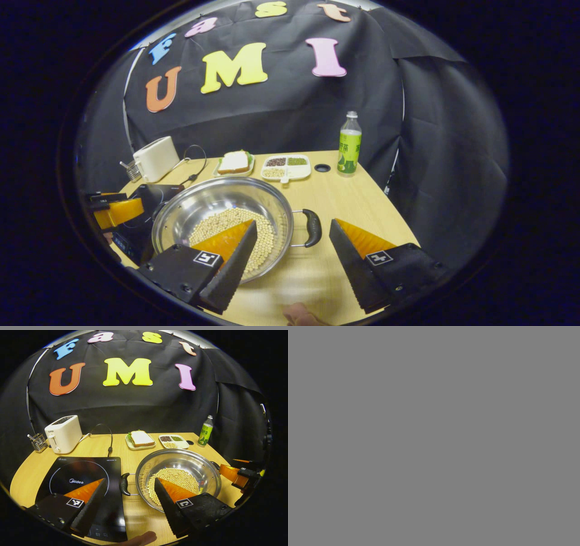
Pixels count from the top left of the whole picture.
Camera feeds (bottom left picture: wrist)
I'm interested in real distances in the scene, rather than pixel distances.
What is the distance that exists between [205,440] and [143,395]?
520 millimetres

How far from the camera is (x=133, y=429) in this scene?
0.712 metres

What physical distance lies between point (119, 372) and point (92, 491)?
28.50 inches

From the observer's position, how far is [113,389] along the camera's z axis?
1.805 ft

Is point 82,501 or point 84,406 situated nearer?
point 82,501

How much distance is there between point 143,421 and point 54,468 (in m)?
0.631

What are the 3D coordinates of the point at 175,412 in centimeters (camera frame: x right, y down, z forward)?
(24.4, -21.6, 67.9)

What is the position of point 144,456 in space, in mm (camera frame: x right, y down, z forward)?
(3, 89, 393)

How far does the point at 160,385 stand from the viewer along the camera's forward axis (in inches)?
23.25

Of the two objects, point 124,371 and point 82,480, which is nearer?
point 82,480

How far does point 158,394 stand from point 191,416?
31.9cm

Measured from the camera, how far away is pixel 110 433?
2.177 ft

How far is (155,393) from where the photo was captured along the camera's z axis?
0.614 m

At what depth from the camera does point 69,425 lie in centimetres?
34.7

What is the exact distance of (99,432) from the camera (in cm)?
64.6

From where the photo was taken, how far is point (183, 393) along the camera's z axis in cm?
62.1
